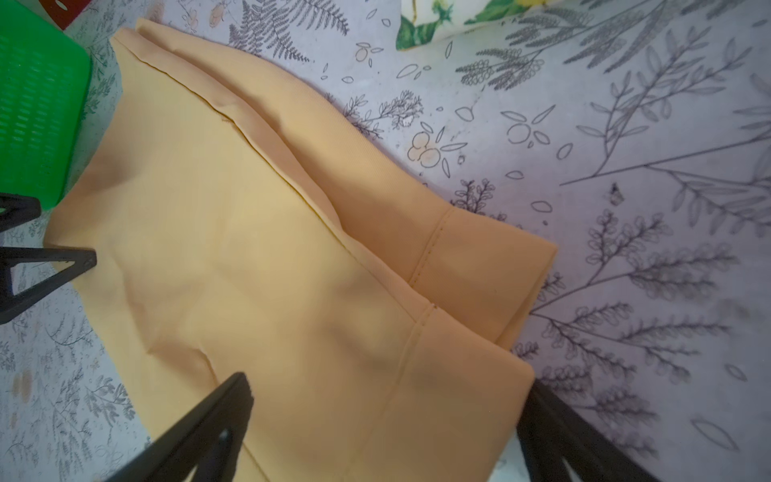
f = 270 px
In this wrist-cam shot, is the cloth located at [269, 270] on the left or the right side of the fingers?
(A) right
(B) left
B
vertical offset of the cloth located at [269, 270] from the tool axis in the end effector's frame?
0.5 cm up
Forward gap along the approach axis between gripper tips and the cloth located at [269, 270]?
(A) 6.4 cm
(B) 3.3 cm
A
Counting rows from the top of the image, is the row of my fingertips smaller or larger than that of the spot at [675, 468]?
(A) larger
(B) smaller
B
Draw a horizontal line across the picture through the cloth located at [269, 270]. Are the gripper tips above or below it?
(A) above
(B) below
B
